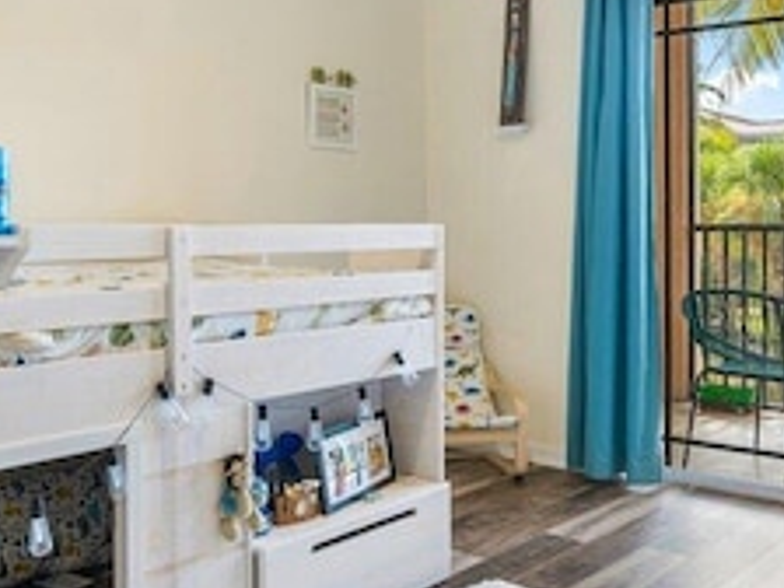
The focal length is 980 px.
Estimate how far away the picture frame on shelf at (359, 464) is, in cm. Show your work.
Endpoints: (344, 424), (361, 497)
True span ≈ 19.5 cm
Span in the image = √((361 − 344)² + (497 − 424)²) = 75 px
Distance from the camera = focal length × true span / span in the image = 980 × 19.5 / 75 = 254.8 cm
